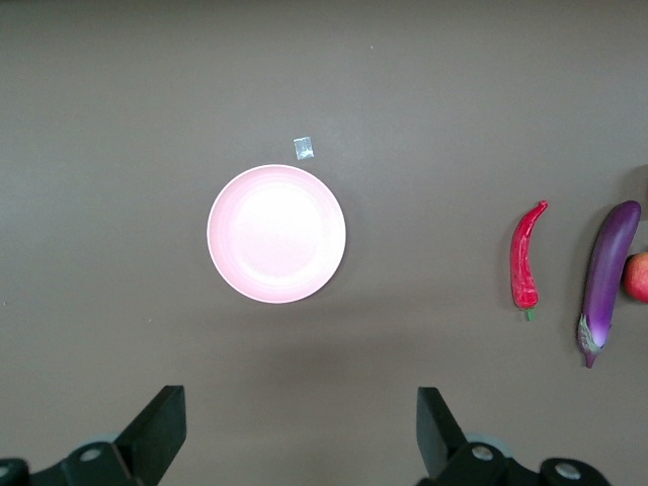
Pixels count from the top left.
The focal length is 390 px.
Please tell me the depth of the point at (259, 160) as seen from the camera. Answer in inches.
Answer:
22.5 in or so.
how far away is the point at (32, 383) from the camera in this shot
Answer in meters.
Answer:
Approximately 0.604 m.
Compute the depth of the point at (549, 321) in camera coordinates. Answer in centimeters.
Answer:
Depth: 58.8 cm.
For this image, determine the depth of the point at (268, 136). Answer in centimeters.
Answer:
I'd estimate 56.9 cm.
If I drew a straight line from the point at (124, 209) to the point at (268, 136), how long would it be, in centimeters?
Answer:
About 24.1 cm.
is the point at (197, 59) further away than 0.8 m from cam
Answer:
Nope.
